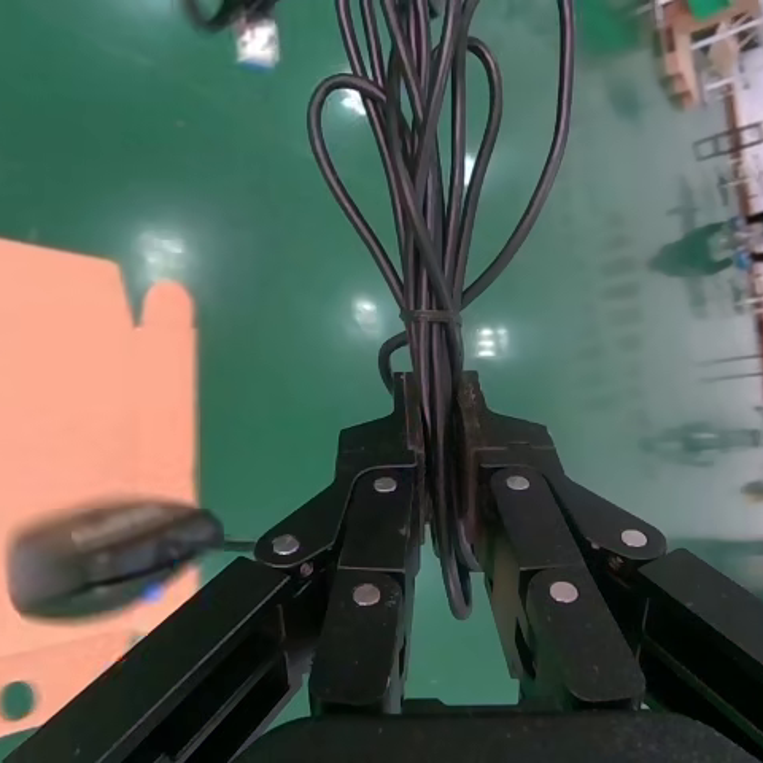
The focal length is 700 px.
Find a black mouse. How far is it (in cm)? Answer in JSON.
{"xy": [107, 557], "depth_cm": 53.3}
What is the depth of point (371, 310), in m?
0.858
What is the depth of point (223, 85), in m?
0.725
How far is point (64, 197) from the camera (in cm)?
55.6
